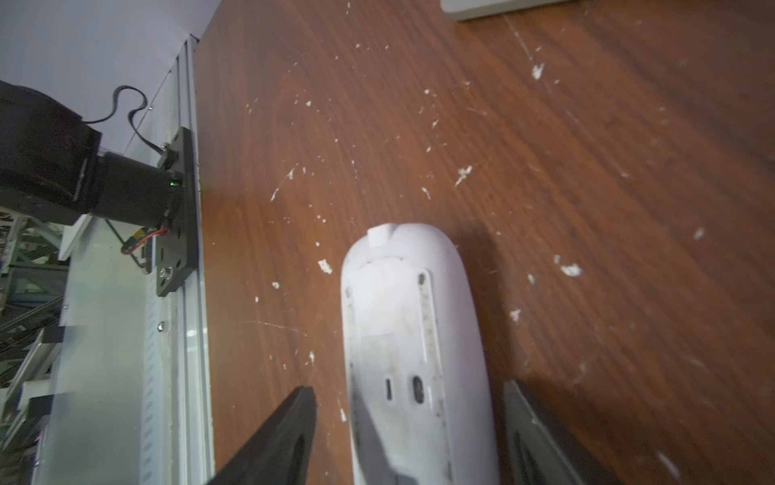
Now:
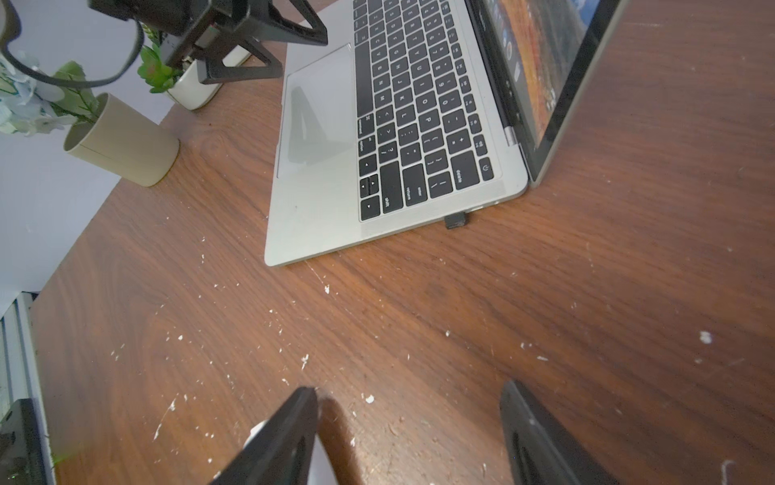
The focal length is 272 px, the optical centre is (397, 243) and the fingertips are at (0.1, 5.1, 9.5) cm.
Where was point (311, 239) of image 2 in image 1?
out of view
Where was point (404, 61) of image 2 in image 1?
out of view
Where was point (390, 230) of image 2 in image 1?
out of view
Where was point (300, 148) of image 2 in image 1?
out of view
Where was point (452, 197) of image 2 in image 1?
out of view
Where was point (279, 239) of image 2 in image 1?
out of view
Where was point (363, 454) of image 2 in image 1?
[529, 341]
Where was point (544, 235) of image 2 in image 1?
out of view
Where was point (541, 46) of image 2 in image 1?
out of view
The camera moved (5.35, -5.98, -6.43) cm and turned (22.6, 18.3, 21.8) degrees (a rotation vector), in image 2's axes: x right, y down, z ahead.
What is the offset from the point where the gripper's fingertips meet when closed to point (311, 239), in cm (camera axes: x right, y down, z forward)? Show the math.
Same point in image 1: out of view, so can't triangulate
Depth by eye ≈ 22.6 cm
Right of the camera = (x − centre x) × depth / focal length = (311 − 397) × 22.6 / 272 = -7.1 cm
Down from the camera = (y − centre y) × depth / focal length = (239 − 243) × 22.6 / 272 = -0.3 cm
From the fingertips = (right, down, depth) − fingertips = (-7.1, -0.3, 22.6) − (0.1, 5.1, 9.5) = (-7.2, -5.4, 13.1) cm
Between the fingers? no
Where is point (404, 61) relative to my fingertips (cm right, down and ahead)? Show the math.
Same point in image 1: out of view, so can't triangulate
Depth by eye ≈ 24.9 cm
Right of the camera ≈ 0.6 cm
Down from the camera ≈ -15.6 cm
From the fingertips = (right, down, depth) − fingertips = (0.6, -15.6, 24.9) − (0.1, 5.1, 9.5) = (0.5, -20.7, 15.4) cm
Between the fingers? no
